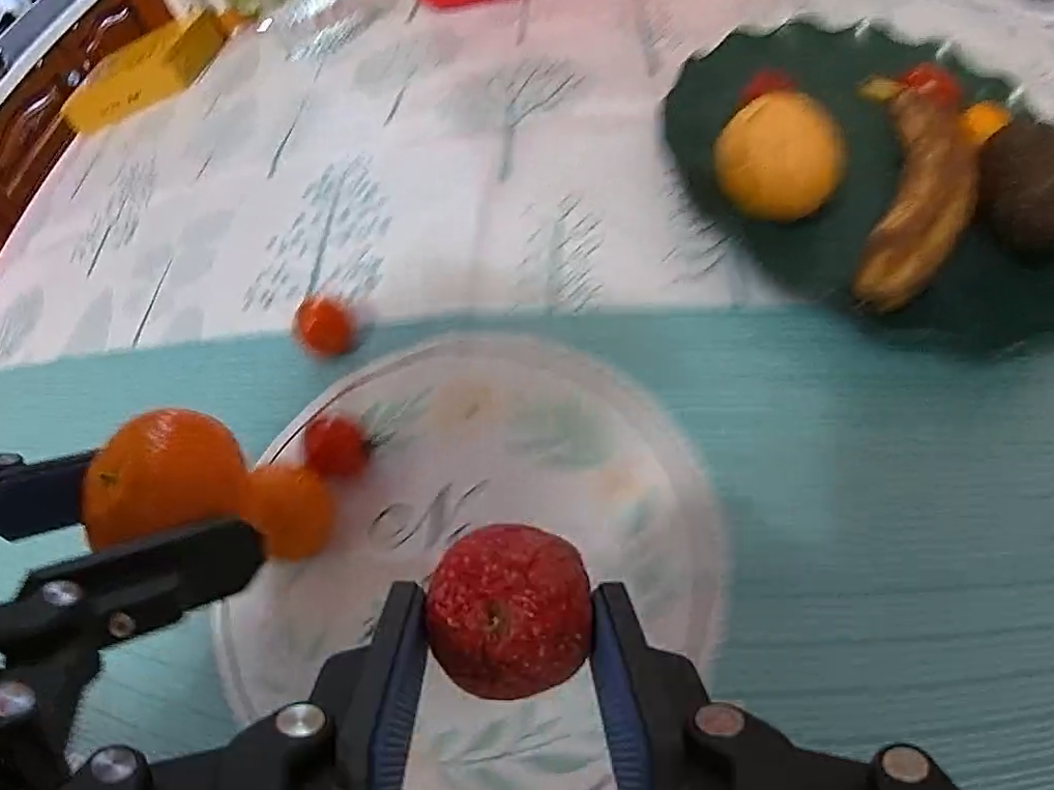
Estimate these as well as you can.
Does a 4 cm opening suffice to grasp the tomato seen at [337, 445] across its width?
Yes

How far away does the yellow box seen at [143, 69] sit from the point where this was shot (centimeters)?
About 47.4 cm

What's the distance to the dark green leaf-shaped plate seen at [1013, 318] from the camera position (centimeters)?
About 19.0 cm

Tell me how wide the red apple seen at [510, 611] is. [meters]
About 0.029 m

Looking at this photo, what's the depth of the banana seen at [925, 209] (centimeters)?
About 20.1 cm

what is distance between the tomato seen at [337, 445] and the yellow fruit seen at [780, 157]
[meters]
About 0.210 m

